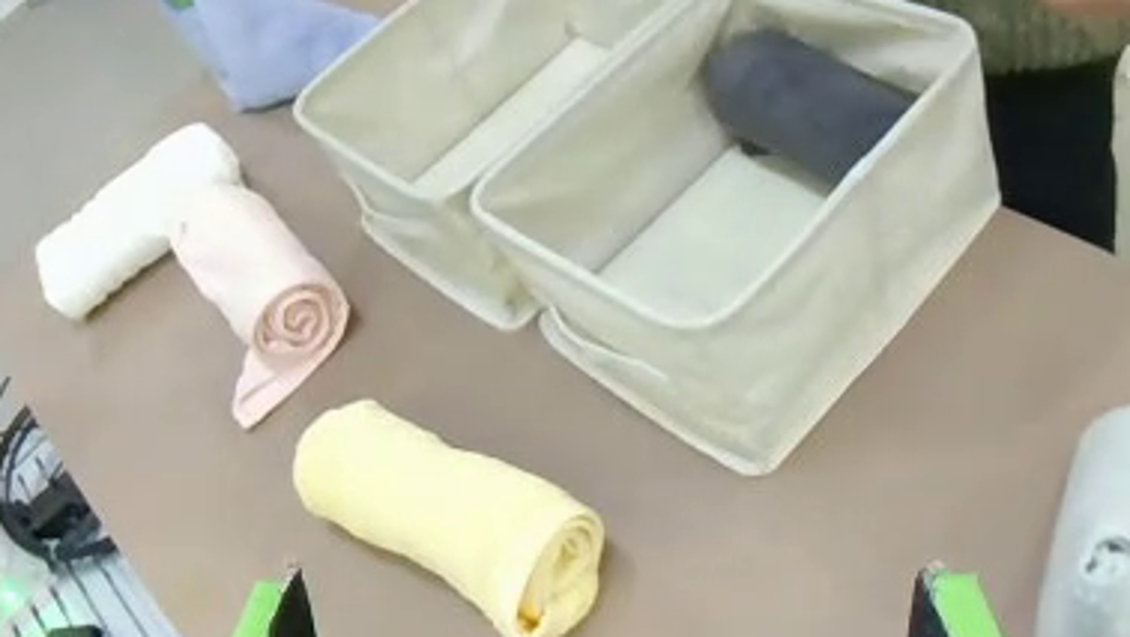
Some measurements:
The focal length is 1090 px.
Q: In the real world, how wide is the yellow roll located at 518,548, in cm?
A: 7.5 centimetres
Q: camera to the yellow roll located at 518,548 distance pls
Answer in cm.
A: 57.4 centimetres
